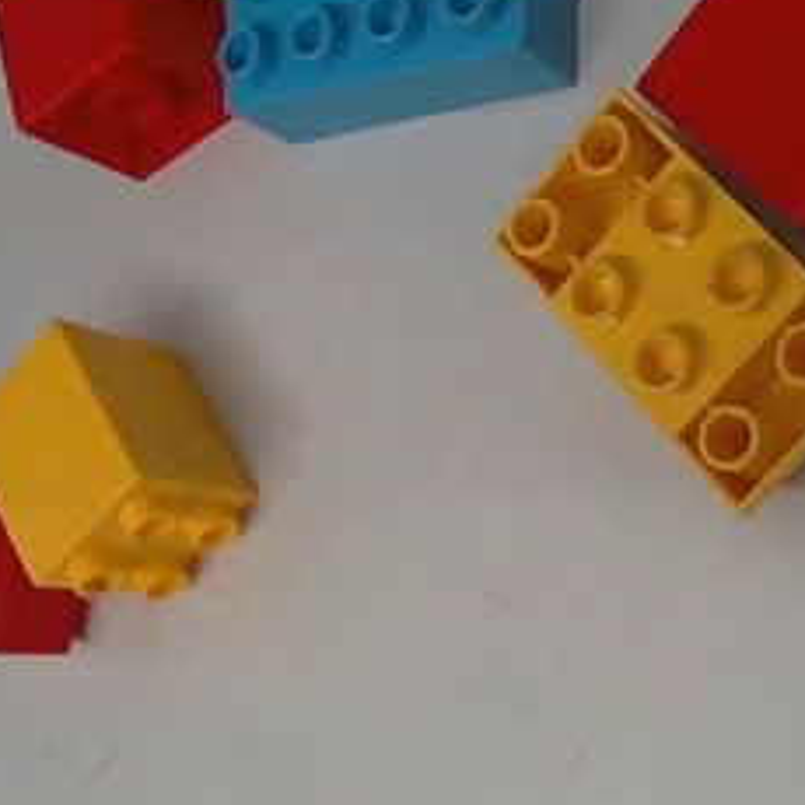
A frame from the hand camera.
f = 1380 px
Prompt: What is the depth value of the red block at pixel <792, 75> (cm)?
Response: 20.2

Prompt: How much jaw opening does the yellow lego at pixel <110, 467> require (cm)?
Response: 4.3

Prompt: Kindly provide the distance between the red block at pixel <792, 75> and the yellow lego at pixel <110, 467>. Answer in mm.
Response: 131

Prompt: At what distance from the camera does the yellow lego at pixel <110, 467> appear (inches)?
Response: 9.4

